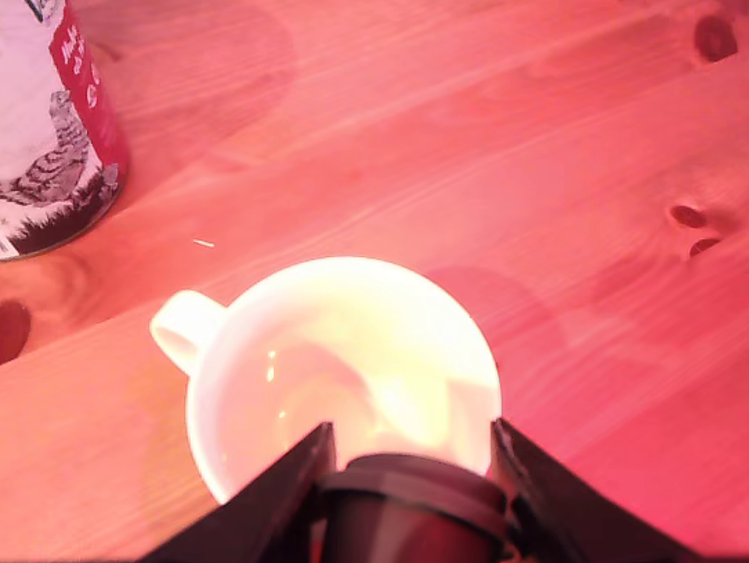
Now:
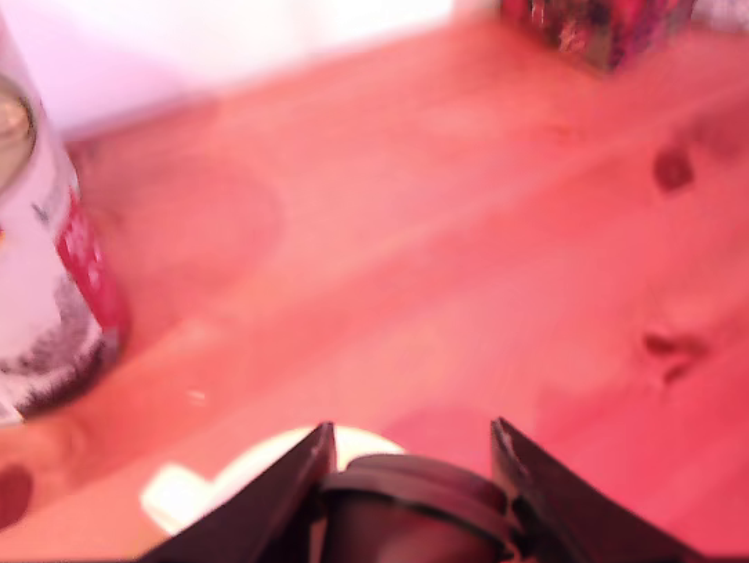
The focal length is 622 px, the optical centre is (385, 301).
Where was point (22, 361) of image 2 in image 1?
[17, 187]
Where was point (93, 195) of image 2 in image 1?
[86, 30]
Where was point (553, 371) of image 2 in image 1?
[577, 238]
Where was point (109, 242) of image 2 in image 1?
[106, 79]
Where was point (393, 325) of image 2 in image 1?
[411, 184]
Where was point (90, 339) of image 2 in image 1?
[89, 173]
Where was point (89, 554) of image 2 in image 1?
[93, 391]
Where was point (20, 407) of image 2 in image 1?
[15, 241]
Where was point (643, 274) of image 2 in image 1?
[677, 146]
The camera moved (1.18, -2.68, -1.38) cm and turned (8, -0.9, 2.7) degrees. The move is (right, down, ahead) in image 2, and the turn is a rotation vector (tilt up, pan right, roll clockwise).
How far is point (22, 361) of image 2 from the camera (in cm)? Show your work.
In image 1: (17, 187)
Lens distortion: small
Without the rotation = (17, 187) rotated by (-8, 0.9, -2.7) degrees = (32, 292)
Disparity in y = 292 - 361 = -69 px
Pixels from centre = 292 - 301 = -9 px
Depth = (focal length * move down - pixels from centre * move ahead) / disparity = (622 * (-2.68) - (-9) * (-1.38)) / (-69) = (-1666.96 - 12.42) / (-69) = -1679.38 / (-69) = 24.3 cm
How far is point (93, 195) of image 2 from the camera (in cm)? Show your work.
In image 1: (86, 30)
Lens distortion: small
Without the rotation = (86, 30) rotated by (-8, 0.9, -2.7) degrees = (102, 143)
Disparity in y = 143 - 195 = -52 px
Pixels from centre = 143 - 301 = -158 px
Depth = (focal length * move down - pixels from centre * move ahead) / disparity = (622 * (-2.68) - (-158) * (-1.38)) / (-52) = (-1666.96 - 218.04) / (-52) = -1885 / (-52) = 36.2 cm
